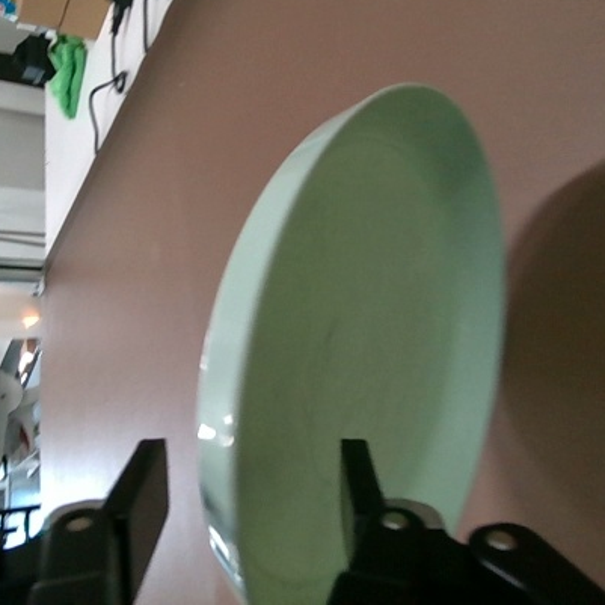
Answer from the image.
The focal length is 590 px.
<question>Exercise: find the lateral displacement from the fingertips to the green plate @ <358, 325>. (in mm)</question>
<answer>32 mm right</answer>
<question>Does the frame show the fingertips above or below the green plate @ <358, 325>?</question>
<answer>below</answer>
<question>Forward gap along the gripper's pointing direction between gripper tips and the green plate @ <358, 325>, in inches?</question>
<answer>0.8 in</answer>
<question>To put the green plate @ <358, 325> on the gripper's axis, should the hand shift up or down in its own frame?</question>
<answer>up</answer>
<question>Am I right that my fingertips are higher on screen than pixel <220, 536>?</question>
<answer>yes</answer>
